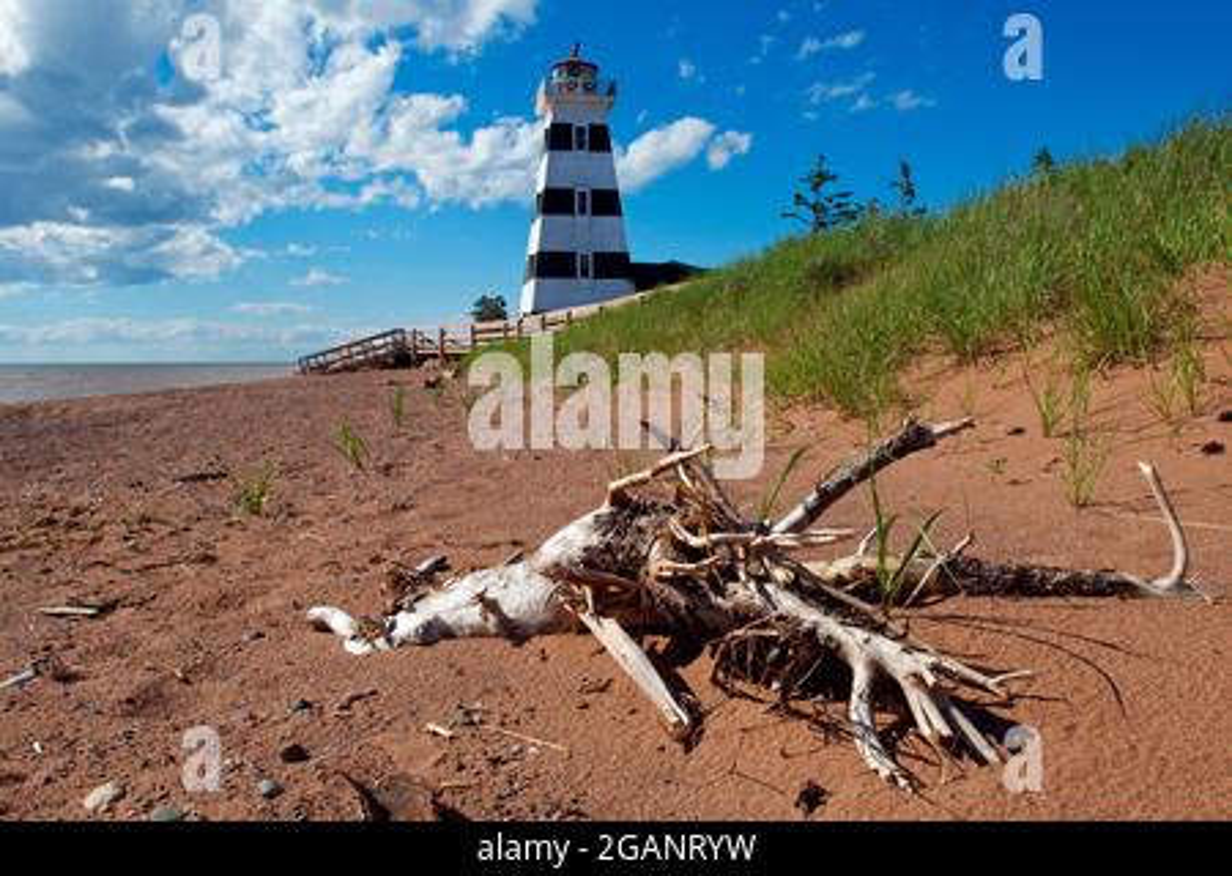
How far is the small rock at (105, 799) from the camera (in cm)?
192.9
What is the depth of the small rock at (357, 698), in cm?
233.6
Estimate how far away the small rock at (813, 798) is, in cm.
173.4
